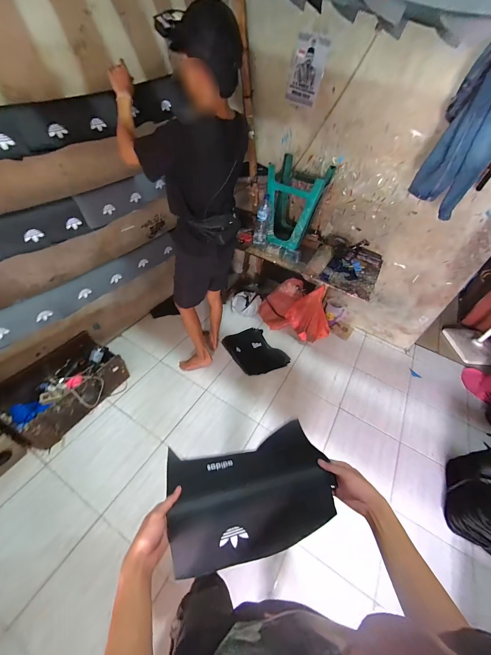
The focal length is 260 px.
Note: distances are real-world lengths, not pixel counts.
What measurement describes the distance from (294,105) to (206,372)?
5.985ft

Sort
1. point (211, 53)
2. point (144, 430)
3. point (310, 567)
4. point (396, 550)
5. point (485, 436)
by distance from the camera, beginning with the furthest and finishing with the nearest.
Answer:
point (485, 436) → point (144, 430) → point (310, 567) → point (211, 53) → point (396, 550)

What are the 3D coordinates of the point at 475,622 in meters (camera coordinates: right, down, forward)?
(1.079, 1.381, 1.217)

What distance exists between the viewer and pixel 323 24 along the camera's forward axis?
143.8cm

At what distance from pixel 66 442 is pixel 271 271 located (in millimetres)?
1892

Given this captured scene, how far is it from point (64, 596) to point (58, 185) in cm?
177.5

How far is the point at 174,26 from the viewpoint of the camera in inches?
33.30

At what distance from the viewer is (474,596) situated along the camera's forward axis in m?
1.236

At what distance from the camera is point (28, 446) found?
1356 mm

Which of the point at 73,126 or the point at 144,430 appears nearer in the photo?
the point at 73,126

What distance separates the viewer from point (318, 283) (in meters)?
1.587

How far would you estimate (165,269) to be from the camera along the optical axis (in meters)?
2.094

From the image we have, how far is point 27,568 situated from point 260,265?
7.605ft

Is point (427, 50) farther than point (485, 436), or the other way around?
point (485, 436)

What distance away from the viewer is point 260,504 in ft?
1.852

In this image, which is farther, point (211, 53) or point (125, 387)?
point (125, 387)

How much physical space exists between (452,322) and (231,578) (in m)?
2.543

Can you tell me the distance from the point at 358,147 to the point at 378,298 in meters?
1.052

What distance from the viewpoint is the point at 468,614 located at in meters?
1.228

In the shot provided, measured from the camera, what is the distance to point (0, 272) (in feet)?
3.788

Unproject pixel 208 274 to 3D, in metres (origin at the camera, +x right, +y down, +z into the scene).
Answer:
(-0.193, -0.281, 1.371)

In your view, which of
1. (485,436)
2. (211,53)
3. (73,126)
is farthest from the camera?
(485,436)

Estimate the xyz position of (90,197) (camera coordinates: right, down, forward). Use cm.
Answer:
(-65.6, -55.0, 109.6)
